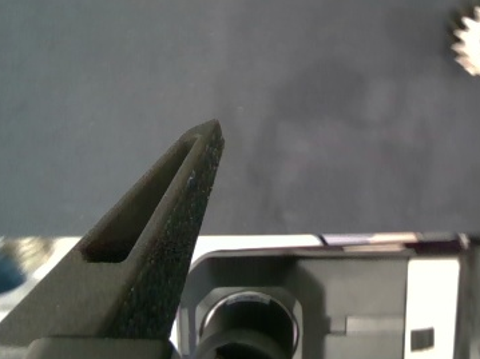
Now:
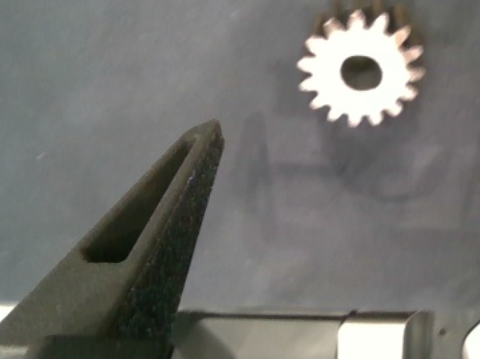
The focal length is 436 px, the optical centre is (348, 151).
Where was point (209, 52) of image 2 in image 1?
[383, 31]
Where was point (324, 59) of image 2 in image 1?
[474, 32]
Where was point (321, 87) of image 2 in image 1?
[468, 50]
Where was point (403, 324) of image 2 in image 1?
[456, 260]
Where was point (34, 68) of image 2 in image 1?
[260, 42]
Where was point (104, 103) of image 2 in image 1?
[301, 67]
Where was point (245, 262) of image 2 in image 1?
[367, 192]
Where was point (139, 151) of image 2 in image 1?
[315, 103]
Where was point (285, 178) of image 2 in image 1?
[412, 123]
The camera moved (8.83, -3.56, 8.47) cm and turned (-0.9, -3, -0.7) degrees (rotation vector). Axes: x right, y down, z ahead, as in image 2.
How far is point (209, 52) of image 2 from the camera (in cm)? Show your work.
In image 1: (383, 31)
Lens distortion: small
Without the rotation = (383, 31) rotated by (0.9, 3, 0.7) degrees = (408, 23)
Parallax in x = 408 − 209 = 199 px
Pixels from centre = 408 − 348 = 60 px
Depth = (focal length × move right − pixels from centre × move ahead) ÷ parallax = (436 × 8.83 − 60 × 8.47) ÷ 199 = (3849.88 − 508.2) ÷ 199 = 3341.68 ÷ 199 = 16.8 cm
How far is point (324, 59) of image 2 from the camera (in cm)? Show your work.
In image 1: (474, 32)
Lens distortion: small
Without the rotation = (474, 32) rotated by (0.9, 3, 0.7) degrees = (501, 24)
Parallax in x = 501 − 324 = 177 px
Pixels from centre = 501 − 348 = 153 px
Depth = (focal length × move right − pixels from centre × move ahead) ÷ parallax = (436 × 8.83 − 153 × 8.47) ÷ 177 = (3849.88 − 1295.91) ÷ 177 = 2553.97 ÷ 177 = 14.4 cm
